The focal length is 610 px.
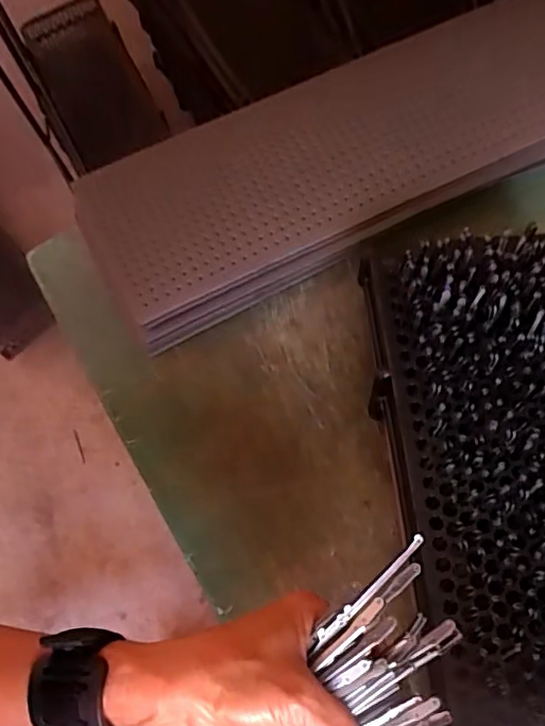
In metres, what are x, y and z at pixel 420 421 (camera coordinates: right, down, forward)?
(0.090, 0.038, 0.366)

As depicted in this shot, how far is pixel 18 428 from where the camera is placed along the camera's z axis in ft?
3.57

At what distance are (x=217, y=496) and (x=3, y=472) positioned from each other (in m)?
0.77

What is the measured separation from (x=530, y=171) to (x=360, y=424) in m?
0.25

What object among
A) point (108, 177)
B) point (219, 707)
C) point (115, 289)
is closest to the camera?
point (219, 707)

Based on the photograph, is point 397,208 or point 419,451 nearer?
point 419,451

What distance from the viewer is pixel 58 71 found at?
1.46 metres

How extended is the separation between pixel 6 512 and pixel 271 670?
3.003ft

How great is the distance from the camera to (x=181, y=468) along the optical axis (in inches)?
16.90

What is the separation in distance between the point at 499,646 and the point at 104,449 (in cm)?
89.7

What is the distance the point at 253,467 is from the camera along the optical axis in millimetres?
425

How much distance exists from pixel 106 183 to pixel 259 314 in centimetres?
16.2

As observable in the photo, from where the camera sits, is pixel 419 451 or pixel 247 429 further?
pixel 247 429

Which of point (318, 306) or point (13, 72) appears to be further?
point (13, 72)

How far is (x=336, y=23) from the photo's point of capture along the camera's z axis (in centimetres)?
125.6

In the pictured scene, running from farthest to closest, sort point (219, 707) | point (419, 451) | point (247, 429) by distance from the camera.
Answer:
point (247, 429)
point (419, 451)
point (219, 707)

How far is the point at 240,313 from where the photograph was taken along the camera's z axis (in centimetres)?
49.2

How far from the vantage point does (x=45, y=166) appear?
136.4 centimetres

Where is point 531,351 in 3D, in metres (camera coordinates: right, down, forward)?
(0.155, -0.003, 0.367)

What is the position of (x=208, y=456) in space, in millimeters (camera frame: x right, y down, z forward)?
(-43, 69, 431)

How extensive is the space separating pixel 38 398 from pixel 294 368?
2.515 feet

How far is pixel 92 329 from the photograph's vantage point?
1.591 ft

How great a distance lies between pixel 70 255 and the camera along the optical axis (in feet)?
1.71
